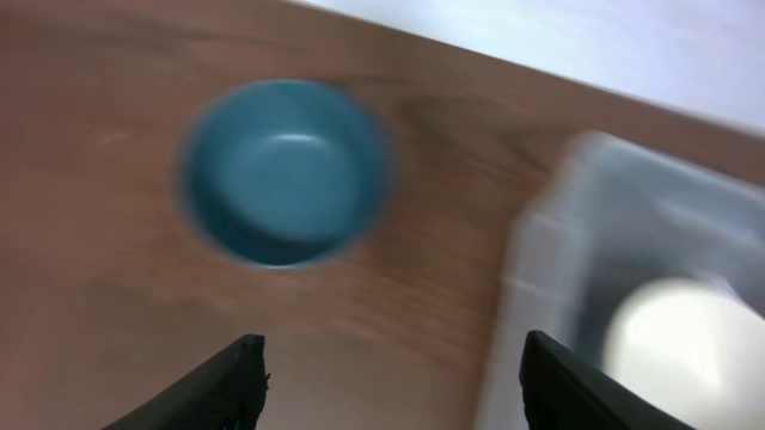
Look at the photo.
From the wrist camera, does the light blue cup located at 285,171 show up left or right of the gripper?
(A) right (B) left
(B) left
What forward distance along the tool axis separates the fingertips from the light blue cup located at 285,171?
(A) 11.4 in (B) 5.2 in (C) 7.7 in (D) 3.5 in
(A) 11.4 in
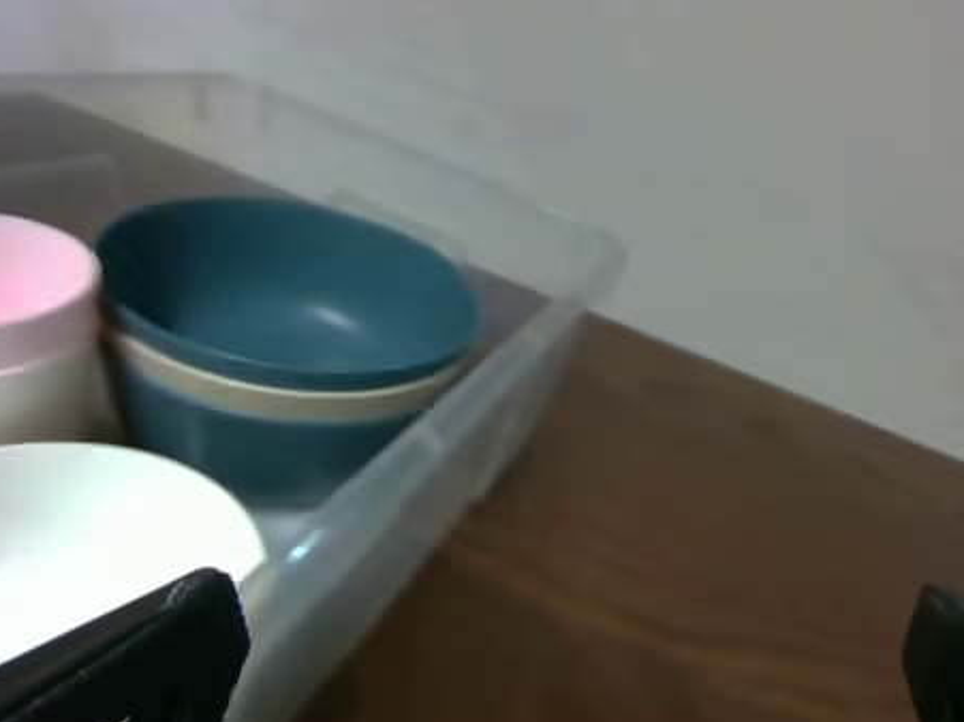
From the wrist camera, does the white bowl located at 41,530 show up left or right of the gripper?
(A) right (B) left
(B) left
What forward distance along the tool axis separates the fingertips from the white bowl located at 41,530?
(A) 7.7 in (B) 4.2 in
(B) 4.2 in
